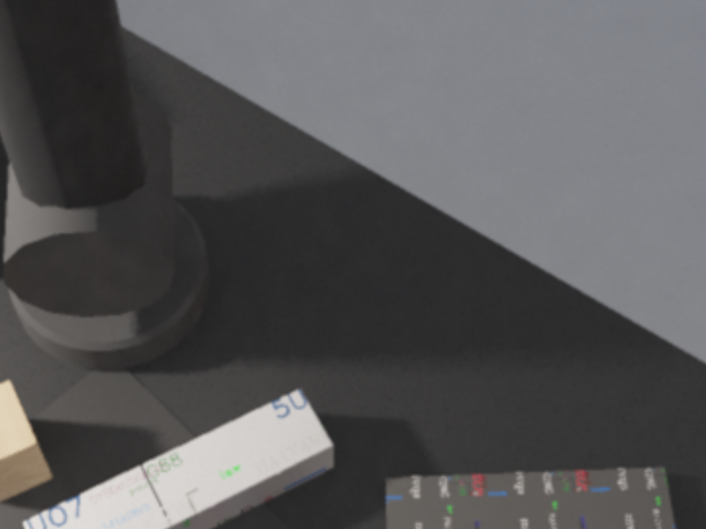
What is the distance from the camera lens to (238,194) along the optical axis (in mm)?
944

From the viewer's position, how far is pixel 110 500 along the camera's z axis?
0.783m

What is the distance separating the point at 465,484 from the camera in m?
0.820

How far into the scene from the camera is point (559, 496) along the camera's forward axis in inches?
32.19

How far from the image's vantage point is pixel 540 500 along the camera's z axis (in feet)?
2.677

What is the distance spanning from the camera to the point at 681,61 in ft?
6.453

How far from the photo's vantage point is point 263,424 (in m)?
0.811
